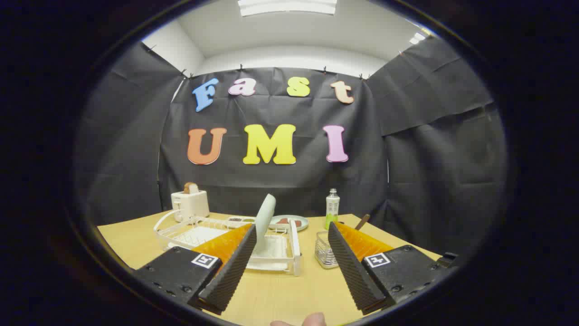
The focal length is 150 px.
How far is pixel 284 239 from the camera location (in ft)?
1.488

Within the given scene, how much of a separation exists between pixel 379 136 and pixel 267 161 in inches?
35.07

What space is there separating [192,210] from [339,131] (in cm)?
109.3

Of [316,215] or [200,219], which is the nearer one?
[200,219]

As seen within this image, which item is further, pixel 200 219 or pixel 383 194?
pixel 383 194

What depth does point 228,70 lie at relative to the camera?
3.202ft

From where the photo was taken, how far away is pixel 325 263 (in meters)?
0.265

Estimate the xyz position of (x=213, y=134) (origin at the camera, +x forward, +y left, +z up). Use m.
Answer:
(0.918, 0.582, 0.263)

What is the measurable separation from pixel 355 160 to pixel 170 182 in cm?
142.9

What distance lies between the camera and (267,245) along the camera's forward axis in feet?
1.319

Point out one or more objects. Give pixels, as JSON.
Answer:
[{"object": "white dish rack", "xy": [289, 251]}, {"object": "wire basket", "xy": [325, 253]}, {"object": "brown-handled spoon", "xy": [362, 222]}]

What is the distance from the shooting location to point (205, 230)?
0.442 metres

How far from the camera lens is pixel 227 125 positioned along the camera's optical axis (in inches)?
37.03

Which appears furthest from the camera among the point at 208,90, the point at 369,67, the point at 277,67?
the point at 369,67

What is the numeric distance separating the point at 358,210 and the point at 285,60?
5.665 ft

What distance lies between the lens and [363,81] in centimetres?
108.0

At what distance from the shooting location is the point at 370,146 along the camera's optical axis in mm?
1002

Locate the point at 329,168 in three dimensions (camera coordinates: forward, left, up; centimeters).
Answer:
(99.0, -24.4, -1.8)
